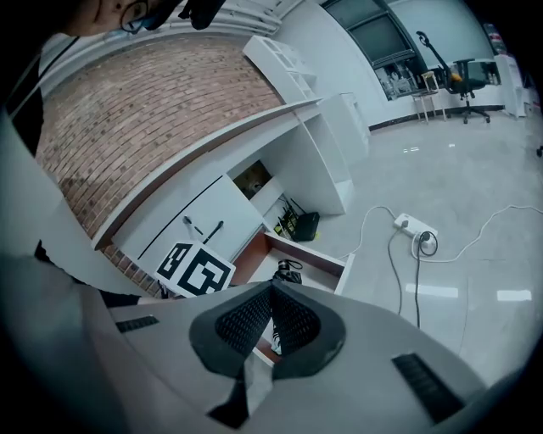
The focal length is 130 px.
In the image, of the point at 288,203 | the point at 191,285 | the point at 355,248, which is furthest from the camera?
the point at 288,203

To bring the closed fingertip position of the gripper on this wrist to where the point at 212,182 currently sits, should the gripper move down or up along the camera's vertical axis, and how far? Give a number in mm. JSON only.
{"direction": "up", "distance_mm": 145}

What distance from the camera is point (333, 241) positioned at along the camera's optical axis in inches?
28.01

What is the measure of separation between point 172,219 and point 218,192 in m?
0.130

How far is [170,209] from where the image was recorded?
0.825 feet

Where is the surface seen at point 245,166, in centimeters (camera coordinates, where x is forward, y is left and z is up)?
(80.7, 17.4, 34.1)

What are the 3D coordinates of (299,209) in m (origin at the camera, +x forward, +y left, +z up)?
(1.049, -0.225, 0.067)

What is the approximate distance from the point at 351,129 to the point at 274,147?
0.932 m

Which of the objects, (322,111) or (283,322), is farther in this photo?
(322,111)

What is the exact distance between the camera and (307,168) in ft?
2.400

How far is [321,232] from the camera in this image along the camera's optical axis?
32.21 inches

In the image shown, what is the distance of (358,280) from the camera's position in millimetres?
471

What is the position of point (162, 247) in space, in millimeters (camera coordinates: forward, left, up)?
(236, 249, -67)

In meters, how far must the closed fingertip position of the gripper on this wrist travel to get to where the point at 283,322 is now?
0.040

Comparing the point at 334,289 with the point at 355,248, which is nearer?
the point at 334,289

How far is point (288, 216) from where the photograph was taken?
1.120 metres

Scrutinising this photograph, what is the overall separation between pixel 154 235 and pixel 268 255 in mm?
372

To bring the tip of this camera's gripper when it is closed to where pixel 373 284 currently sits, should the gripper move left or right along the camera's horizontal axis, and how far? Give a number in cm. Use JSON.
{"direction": "right", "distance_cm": 43.1}

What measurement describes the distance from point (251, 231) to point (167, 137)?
0.871m

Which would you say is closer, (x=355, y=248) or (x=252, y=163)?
(x=355, y=248)

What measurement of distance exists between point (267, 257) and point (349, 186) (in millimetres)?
839

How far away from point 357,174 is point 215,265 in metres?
1.323

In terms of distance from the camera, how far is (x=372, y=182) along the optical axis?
2.760 ft

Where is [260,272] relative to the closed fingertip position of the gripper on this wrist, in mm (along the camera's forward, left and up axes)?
(340, 36, -147)

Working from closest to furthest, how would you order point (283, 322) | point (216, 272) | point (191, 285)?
1. point (283, 322)
2. point (191, 285)
3. point (216, 272)

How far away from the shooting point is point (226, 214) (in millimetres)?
328

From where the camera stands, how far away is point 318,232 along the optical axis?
2.745ft
